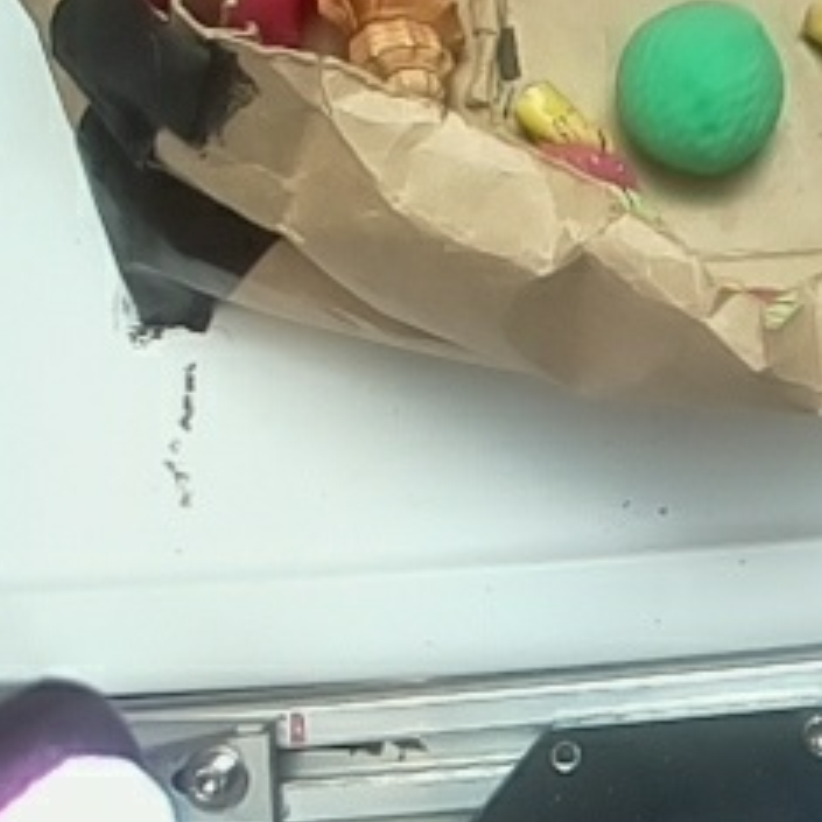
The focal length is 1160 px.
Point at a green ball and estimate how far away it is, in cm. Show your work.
Pixel: (697, 75)
Edges: (699, 1), (699, 173)
Size in pixels = 173 - 1 = 172 px
Real size ≈ 4.2 cm
Distance from the camera = focal length * real size / size in pixels = 1160 * 4.2 / 172 = 28.3 cm
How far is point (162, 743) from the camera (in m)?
0.291
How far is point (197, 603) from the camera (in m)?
0.295
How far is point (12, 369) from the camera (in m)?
0.300
